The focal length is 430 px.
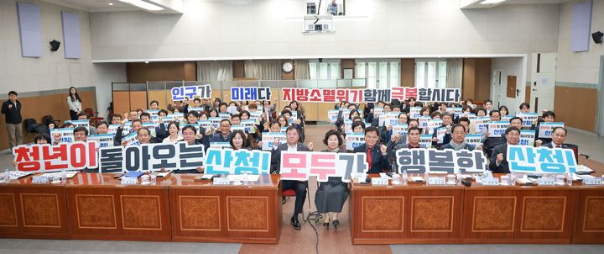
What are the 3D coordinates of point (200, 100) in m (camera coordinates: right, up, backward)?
(-3.25, 0.84, -13.56)

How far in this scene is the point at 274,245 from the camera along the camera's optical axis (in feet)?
17.1

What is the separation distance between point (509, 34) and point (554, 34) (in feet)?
5.00

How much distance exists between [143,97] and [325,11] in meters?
8.04

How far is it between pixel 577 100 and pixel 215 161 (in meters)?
13.1

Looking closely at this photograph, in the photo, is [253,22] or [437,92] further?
[253,22]

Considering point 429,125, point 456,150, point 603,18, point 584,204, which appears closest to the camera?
point 584,204

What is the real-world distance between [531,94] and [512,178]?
1182cm

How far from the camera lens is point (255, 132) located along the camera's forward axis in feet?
30.9

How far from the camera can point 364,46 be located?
52.0 ft

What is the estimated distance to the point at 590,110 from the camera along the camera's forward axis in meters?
13.4

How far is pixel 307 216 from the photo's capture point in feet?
20.2

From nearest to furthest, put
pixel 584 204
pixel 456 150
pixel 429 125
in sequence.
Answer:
pixel 584 204
pixel 456 150
pixel 429 125

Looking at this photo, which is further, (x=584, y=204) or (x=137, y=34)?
(x=137, y=34)

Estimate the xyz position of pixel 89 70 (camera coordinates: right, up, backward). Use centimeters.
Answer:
(-798, 212, -1598)

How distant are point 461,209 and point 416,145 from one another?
1654 millimetres

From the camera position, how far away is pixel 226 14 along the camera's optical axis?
15953 millimetres

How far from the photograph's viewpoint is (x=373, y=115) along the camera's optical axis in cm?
1118

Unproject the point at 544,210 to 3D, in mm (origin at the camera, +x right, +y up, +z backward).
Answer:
(2861, -987, -5035)

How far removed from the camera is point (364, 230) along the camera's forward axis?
5.16 meters

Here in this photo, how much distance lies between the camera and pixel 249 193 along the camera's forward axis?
5094 mm

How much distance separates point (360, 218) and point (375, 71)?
14.4 meters

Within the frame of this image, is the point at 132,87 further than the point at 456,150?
Yes
